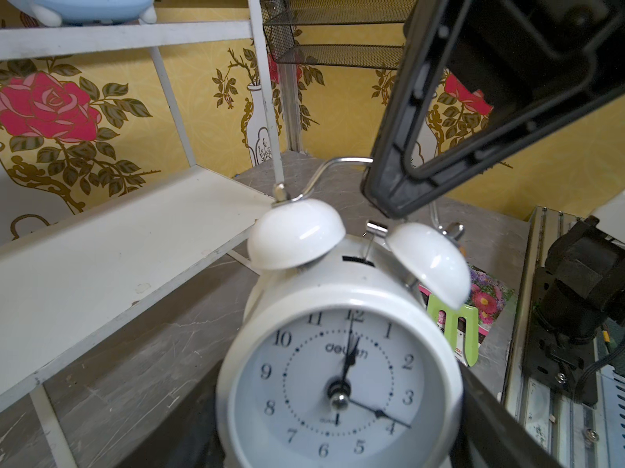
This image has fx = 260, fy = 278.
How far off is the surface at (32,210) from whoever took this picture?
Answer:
I'd estimate 20.2 in.
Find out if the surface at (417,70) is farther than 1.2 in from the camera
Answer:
yes
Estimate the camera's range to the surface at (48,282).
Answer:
10.0 in from the camera.
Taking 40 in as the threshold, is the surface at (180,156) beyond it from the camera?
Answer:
no
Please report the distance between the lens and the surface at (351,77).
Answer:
Estimated at 27.7 in.
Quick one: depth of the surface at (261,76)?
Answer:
9.5 in or so.
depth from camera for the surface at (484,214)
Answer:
21.4 in, roughly.
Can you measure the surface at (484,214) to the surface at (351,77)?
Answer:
Looks like 18.9 in.
